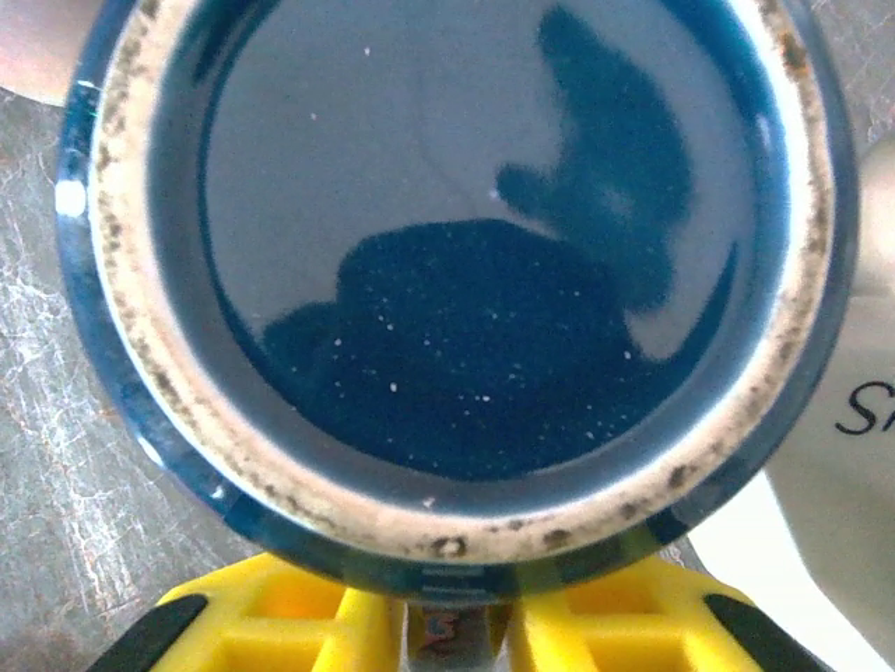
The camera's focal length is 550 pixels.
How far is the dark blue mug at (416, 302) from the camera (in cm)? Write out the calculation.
Actual size ~ 7.6 cm
Opposite edges: (72, 302), (843, 302)
Apparent size = 843 - 72 = 771 px
Distance = focal length * actual size / apparent size = 550 * 7.6 / 771 = 5.4 cm
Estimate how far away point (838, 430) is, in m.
0.091
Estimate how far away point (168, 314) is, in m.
0.050
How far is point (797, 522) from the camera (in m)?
0.096
